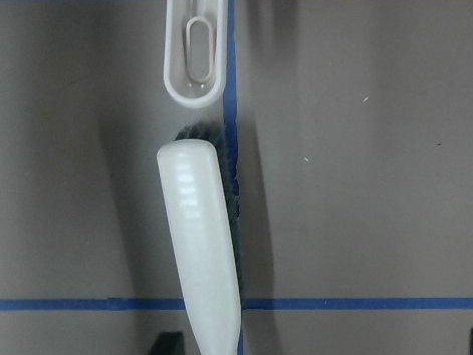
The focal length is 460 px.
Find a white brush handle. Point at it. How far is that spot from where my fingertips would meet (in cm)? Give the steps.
Where the fingertips would meet: at (326, 342), depth ≈ 16.0 cm
White brush handle: at (187, 161), depth ≈ 28.2 cm
Ahead = object depth − fingertip depth = 28.2 − 16.0 = 12.2 cm
Right of the fingertips ≈ -7.6 cm
Down from the fingertips ≈ -6.4 cm
Total distance = √(ahead² + right² + down²) = √(12.2² + (-7.6)² + (-6.4)²) = 15.7 cm
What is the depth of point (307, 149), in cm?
33.9
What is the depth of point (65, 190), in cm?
34.7
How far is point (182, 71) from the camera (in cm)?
23.9
